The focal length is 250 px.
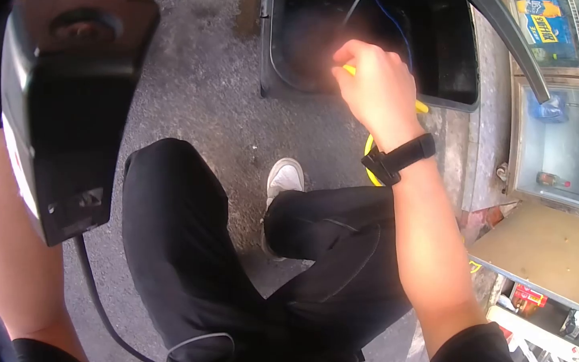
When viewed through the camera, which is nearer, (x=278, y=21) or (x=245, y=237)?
(x=278, y=21)

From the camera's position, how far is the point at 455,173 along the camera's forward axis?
0.936 meters

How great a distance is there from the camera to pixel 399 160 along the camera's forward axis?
0.219 metres

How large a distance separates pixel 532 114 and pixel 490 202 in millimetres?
582

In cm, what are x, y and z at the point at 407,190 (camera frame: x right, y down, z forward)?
(11.6, 0.9, 22.3)

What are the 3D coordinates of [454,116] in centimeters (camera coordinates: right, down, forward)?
(72.9, -30.3, 89.5)

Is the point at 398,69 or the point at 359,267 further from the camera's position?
the point at 359,267

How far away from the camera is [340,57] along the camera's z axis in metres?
0.276

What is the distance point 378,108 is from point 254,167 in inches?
18.93

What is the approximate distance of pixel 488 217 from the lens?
1059mm

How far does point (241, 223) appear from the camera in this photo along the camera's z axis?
0.676 metres

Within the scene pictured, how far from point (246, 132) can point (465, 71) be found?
64.2 cm

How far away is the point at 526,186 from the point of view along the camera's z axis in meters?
0.935

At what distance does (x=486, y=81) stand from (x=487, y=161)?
414 mm

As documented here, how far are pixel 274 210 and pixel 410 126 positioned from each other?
41.0cm

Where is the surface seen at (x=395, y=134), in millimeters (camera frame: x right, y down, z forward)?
(99, -45, 215)

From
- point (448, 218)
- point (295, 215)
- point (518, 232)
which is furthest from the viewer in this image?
point (518, 232)

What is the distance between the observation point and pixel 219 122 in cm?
62.0

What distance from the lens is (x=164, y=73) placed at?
21.66 inches

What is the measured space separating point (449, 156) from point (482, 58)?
21.38 inches

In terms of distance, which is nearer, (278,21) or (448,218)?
(448,218)

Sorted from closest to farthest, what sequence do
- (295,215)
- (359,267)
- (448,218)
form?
(448,218), (359,267), (295,215)

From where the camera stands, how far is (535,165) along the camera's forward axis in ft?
3.005
